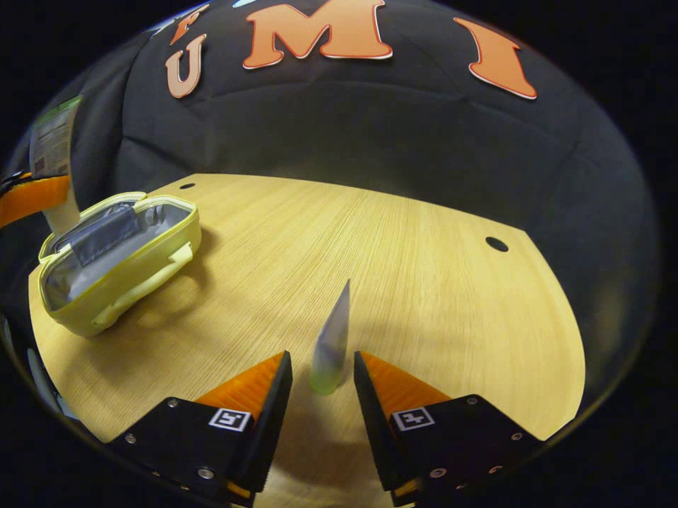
Q: Guess how far the wood table located at (x=416, y=282) is from the lens. Reply in plain English.
A: Maybe 11.2 in.
Q: Length of the straight line joining the wood table located at (x=416, y=282) and the spot at (x=219, y=189)? Reply in plain English.
A: approx 21.6 in
Q: What depth would a depth sensor at the camera report for the spot at (x=219, y=189)? Reply in plain English.
A: 21.0 in.
